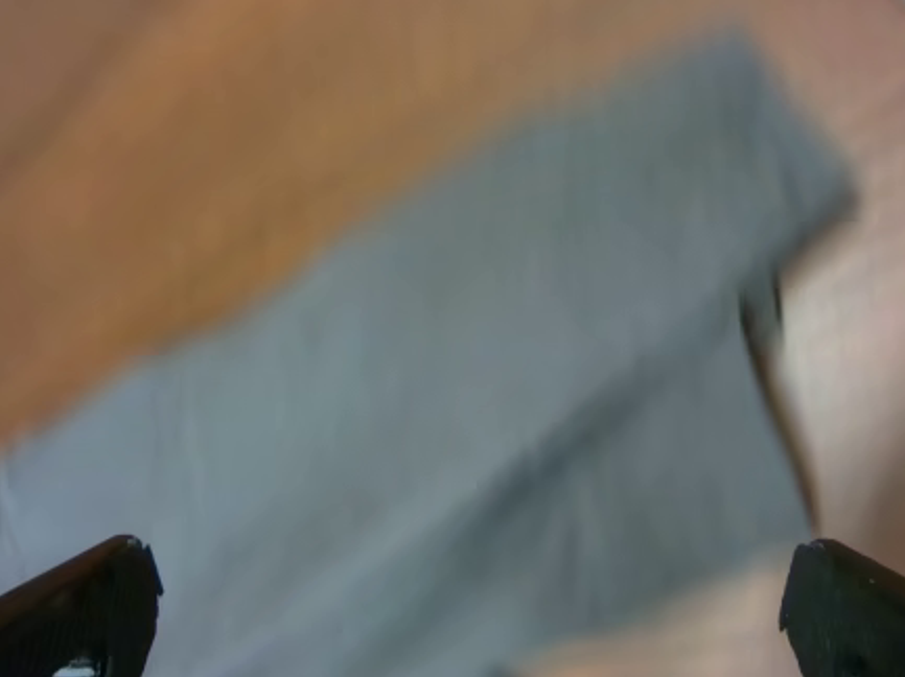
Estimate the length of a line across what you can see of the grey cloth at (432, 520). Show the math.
Actual size ≈ 18.4 cm
Opposite edges: (302, 276), (509, 663)
Size in pixels = √((509 − 302)² + (663 − 276)²) = 439 px
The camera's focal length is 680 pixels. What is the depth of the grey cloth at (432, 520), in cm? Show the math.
Depth = focal length × actual size ÷ size in pixels = 680 × 18.4 ÷ 439 = 28.5 cm
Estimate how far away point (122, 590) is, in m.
0.09
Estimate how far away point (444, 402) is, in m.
0.27
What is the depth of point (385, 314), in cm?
28.8
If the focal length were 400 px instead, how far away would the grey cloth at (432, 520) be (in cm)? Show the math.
Depth = focal length × actual size ÷ size in pixels = 400 × 18.4 ÷ 439 = 16.8 cm
